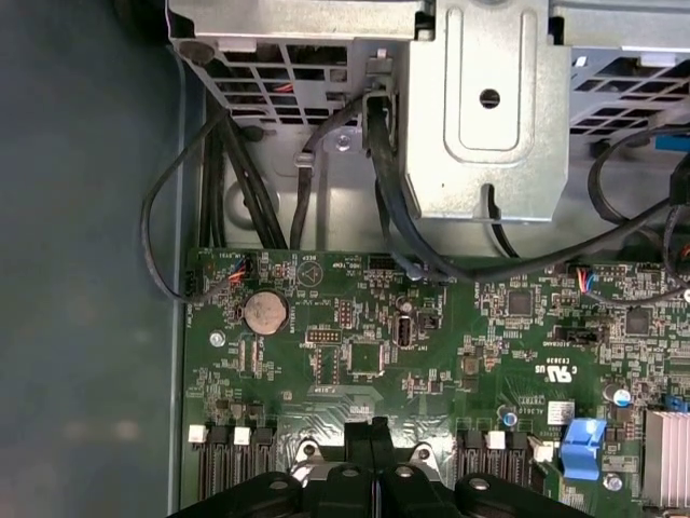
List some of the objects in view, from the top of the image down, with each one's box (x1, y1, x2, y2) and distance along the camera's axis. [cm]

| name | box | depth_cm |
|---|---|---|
| silver metal bracket | [399, 0, 570, 221] | 12.8 |
| black cable | [290, 97, 363, 249] | 19.0 |
| black cable | [368, 103, 668, 283] | 13.6 |
| black cable | [218, 118, 276, 249] | 21.7 |
| black cable | [226, 118, 287, 249] | 21.6 |
| black cable | [588, 126, 690, 249] | 19.3 |
| black cable | [198, 132, 213, 248] | 22.0 |
| blue plastic latch | [656, 136, 690, 153] | 19.5 |
| black cable | [374, 182, 448, 282] | 15.5 |
| black cable | [662, 206, 690, 289] | 19.7 |
| black cable | [491, 223, 520, 258] | 21.1 |
| green circuit board | [181, 249, 690, 518] | 20.8 |
| black cable | [583, 288, 685, 308] | 20.4 |
| silver heat sink | [643, 411, 690, 508] | 19.8 |
| blue plastic latch | [561, 419, 607, 480] | 20.3 |

